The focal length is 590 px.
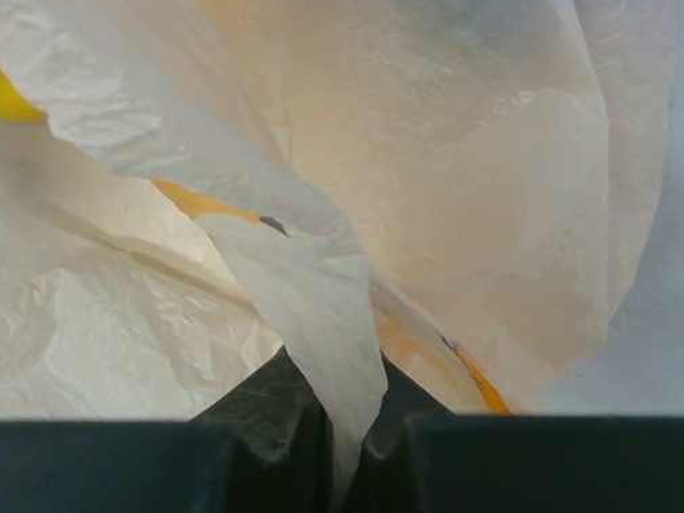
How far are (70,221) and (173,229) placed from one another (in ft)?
0.181

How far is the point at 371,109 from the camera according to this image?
222 mm

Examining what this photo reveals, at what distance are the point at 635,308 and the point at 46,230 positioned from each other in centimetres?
25.0

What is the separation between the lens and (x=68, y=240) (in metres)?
0.270

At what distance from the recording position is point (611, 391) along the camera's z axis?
0.678 ft

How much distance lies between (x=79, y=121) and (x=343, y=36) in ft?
0.468

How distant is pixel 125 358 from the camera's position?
267mm

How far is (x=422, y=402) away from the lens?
0.085 metres

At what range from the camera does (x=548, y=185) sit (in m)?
0.201

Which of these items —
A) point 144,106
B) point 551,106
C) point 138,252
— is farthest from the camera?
point 138,252

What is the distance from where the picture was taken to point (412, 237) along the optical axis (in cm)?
22.4

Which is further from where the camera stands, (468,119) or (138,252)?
(138,252)

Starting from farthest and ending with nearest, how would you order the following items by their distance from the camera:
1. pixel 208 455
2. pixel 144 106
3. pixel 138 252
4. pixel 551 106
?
1. pixel 138 252
2. pixel 551 106
3. pixel 144 106
4. pixel 208 455

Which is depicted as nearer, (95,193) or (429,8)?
(429,8)

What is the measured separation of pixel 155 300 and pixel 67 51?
0.581 feet

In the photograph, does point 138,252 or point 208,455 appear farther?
point 138,252

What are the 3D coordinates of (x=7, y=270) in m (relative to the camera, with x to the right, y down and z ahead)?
(-0.162, 0.007, 0.284)

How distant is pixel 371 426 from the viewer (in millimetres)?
78

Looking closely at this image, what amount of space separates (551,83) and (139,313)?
0.628 ft

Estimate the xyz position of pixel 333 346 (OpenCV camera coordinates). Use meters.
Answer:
(-0.001, 0.015, 0.098)

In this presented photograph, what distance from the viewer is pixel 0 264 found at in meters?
0.284

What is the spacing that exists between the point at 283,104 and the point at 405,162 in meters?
0.053

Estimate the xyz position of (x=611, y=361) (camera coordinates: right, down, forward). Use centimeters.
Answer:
(9.4, 3.6, 20.5)
